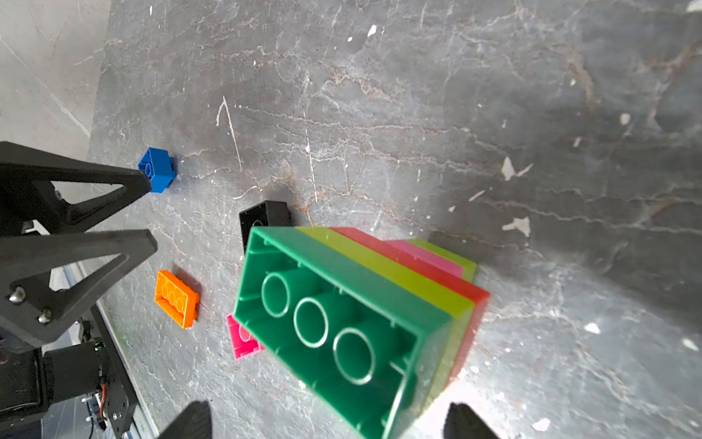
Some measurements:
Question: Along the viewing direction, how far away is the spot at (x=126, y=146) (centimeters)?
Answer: 42.0

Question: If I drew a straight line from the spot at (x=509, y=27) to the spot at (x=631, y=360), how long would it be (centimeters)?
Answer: 13.9

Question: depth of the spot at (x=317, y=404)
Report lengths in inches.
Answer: 8.7

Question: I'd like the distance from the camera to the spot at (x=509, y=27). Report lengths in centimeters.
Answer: 15.9

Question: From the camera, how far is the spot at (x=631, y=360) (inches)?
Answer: 5.2

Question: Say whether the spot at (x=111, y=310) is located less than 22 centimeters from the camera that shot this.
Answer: Nope.

